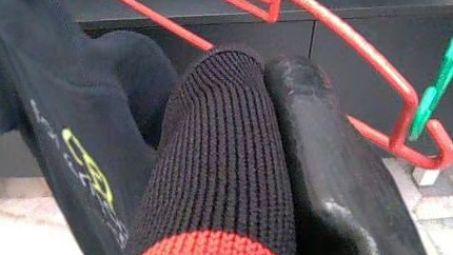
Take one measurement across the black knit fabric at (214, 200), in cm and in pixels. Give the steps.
Real size ~ 2.2 cm
Edges: (150, 181), (293, 224)
Apparent size = sqrt((293 - 150)**2 + (224 - 181)**2) = 149 px
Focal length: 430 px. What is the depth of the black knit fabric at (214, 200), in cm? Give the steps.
Distance from the camera = focal length * real size / apparent size = 430 * 2.2 / 149 = 6.3 cm
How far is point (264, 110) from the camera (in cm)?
7.0
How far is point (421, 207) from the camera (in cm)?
104.4
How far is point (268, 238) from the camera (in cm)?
6.0
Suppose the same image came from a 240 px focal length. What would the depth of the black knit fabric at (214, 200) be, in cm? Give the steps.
Distance from the camera = focal length * real size / apparent size = 240 * 2.2 / 149 = 3.5 cm
